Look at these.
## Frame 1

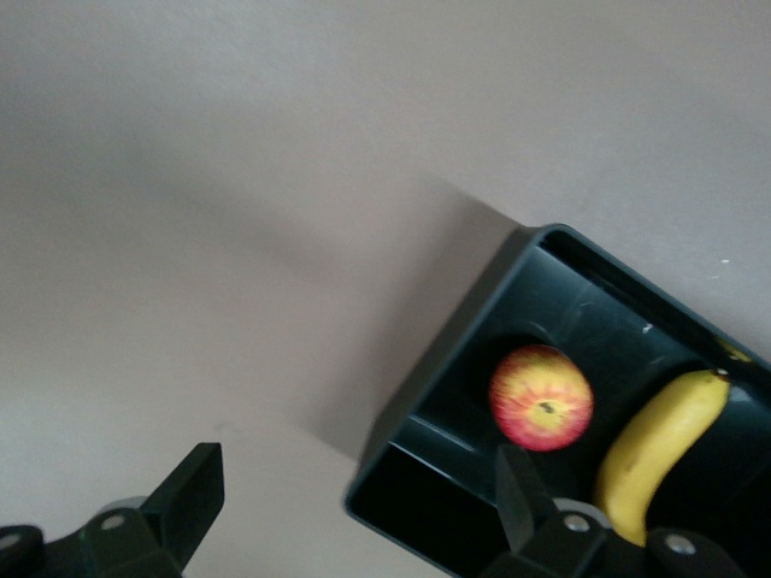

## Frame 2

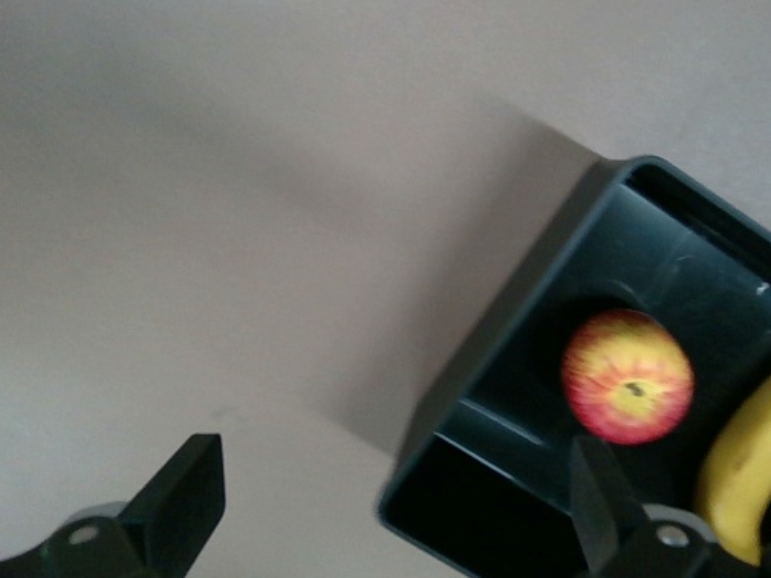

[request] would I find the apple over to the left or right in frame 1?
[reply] right
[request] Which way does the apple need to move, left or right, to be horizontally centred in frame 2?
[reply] left
